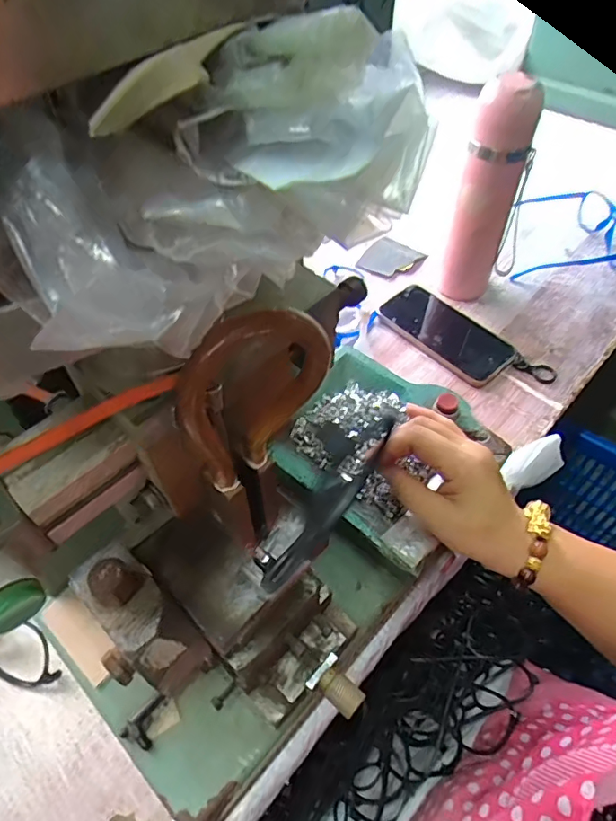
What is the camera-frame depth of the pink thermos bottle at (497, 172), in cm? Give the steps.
Opposite edges: (520, 71), (453, 301)
True span across the line of sight ≈ 26.8 cm
Span in pixels = sqrt((520 - 453)^2 + (301 - 71)^2) = 240 px
Focal length ≈ 510 px
Depth = focal length * true span / span in pixels = 510 * 26.8 / 240 = 57.0 cm
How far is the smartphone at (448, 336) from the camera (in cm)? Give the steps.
Opposite edges: (390, 298), (502, 371)
True span across the line of sight ≈ 15.9 cm
Span in pixels = sqrt((502 - 390)^2 + (371 - 298)^2) = 134 px
Depth = focal length * true span / span in pixels = 510 * 15.9 / 134 = 60.5 cm
